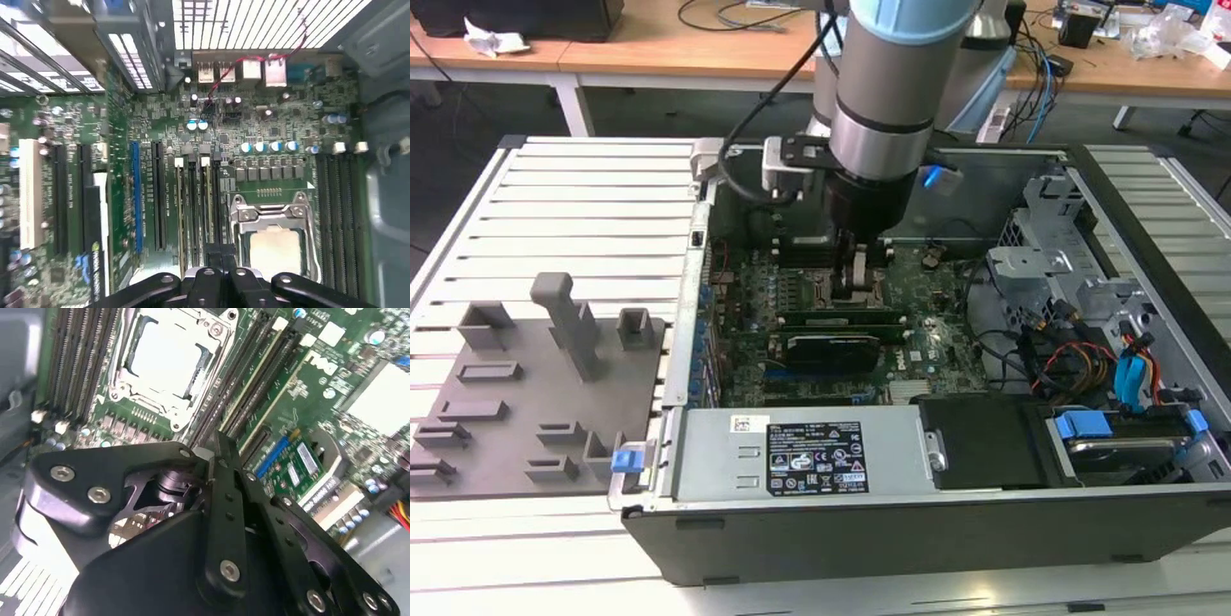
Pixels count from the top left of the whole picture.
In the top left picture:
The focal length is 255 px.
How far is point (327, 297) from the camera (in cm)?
9.5
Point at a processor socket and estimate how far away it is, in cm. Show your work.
Location: (272, 234)
Edge pixels: (235, 242), (312, 235)
Size in the image = sqrt((312 - 235)^2 + (242 - 235)^2) = 77 px
True size ≈ 6.9 cm
Depth = focal length * true size / size in the image = 255 * 6.9 / 77 = 22.9 cm
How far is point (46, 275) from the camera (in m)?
0.208
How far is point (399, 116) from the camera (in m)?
0.191
